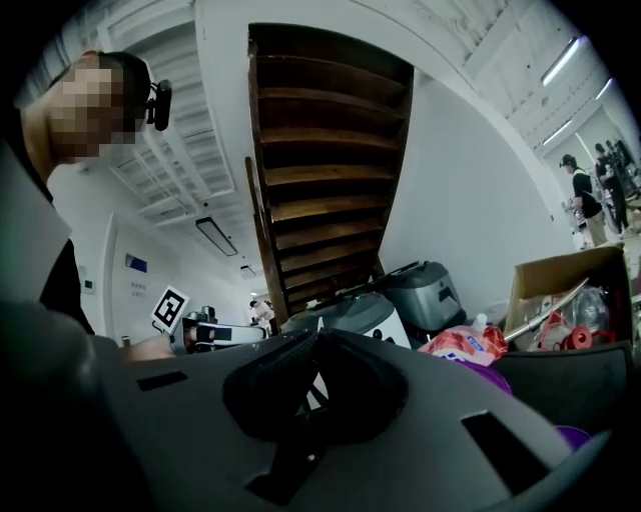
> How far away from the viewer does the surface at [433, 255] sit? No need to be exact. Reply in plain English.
As far as I can tell, the surface at [433, 255] is 1.2 meters from the camera.
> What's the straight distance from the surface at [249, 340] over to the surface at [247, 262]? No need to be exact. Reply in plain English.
Taking depth into account, the surface at [249, 340] and the surface at [247, 262] are 4.2 meters apart.
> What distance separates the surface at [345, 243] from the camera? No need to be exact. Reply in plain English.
The depth at the surface at [345, 243] is 1.7 meters.
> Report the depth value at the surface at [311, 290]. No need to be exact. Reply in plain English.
From where the picture was taken, the surface at [311, 290] is about 1.9 meters away.
